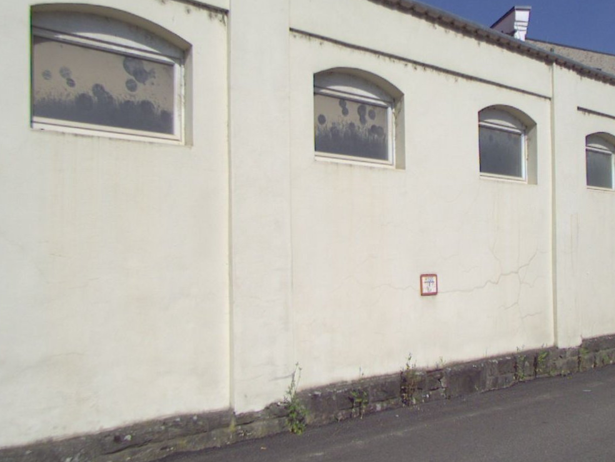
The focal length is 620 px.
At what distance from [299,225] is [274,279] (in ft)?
1.79

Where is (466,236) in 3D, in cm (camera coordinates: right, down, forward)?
(178, 6, 684)

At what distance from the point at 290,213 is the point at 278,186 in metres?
0.25

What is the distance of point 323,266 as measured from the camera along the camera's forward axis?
5626 millimetres

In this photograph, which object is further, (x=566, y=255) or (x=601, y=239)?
(x=601, y=239)

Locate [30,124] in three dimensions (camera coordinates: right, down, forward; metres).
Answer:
(-1.87, -0.69, 4.33)

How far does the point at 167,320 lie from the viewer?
4.71 metres

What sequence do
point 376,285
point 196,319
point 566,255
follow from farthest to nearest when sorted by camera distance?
1. point 566,255
2. point 376,285
3. point 196,319

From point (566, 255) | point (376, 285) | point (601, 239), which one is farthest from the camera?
point (601, 239)

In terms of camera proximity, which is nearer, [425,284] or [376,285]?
[376,285]

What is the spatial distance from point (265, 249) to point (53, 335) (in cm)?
172

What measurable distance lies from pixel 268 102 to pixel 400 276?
2.15 metres

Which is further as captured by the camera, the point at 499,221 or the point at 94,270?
the point at 499,221

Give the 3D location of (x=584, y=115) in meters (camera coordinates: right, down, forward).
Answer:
(3.81, -1.53, 8.35)

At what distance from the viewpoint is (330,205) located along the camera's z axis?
570cm

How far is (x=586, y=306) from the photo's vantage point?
27.1ft

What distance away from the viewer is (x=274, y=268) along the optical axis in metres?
5.23

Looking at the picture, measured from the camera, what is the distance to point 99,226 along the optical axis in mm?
4441

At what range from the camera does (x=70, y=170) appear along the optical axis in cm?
433

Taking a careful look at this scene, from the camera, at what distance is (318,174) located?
18.4 feet

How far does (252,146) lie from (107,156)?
3.88 feet

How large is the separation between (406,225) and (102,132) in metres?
3.07

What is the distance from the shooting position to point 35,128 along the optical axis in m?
4.21
